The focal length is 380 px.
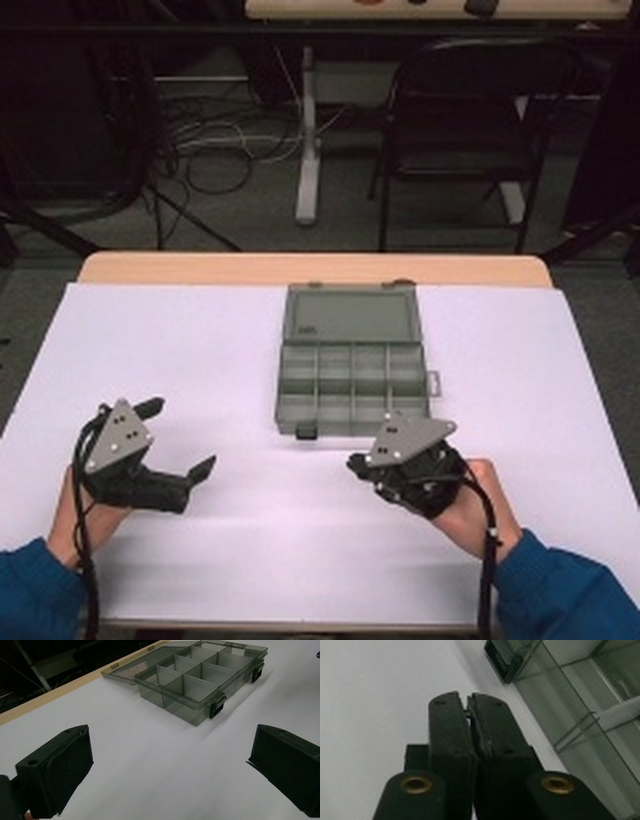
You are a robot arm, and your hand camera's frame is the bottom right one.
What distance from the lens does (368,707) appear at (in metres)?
0.195

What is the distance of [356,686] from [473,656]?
0.074 metres

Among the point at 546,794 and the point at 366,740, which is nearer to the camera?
the point at 546,794

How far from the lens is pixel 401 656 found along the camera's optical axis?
216 millimetres

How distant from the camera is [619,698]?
247 mm

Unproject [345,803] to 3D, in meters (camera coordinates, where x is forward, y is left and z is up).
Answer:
(0.171, 0.062, -0.034)

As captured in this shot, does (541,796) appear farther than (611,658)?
No

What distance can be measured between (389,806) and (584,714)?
0.136 m

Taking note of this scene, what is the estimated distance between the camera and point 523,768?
78mm

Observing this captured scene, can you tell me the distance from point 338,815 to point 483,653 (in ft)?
0.417

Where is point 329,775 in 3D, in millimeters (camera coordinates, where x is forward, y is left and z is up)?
(174, 71, -22)

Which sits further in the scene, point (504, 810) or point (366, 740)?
point (366, 740)

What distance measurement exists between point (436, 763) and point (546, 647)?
0.429ft

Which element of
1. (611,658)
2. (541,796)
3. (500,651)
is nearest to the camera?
(541,796)

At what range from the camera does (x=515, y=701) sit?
0.224m

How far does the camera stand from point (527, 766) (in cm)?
7.8

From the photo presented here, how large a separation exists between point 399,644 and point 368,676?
3.0 centimetres

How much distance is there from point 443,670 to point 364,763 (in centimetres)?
7.2

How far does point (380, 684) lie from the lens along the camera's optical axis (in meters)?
0.203

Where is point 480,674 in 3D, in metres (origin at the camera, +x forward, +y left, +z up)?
(0.226, 0.000, 0.033)

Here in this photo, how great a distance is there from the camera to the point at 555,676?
19.2cm

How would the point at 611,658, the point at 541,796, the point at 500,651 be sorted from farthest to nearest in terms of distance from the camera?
the point at 611,658 → the point at 500,651 → the point at 541,796

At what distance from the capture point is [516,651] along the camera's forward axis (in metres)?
0.201
